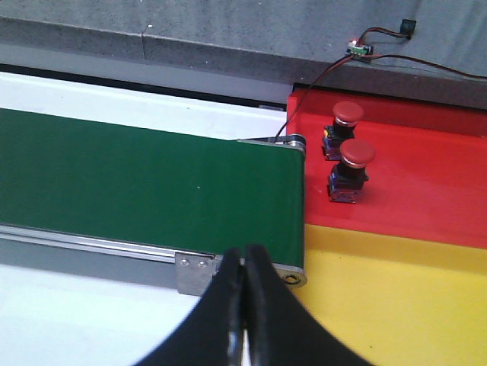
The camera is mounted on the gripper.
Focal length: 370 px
- distance camera to the red tray (inches): 19.0
- sensor-to-round red button @ x=348, y=112 distance (inches): 18.3
- estimated width of the round red button @ x=348, y=112 (inches): 1.5
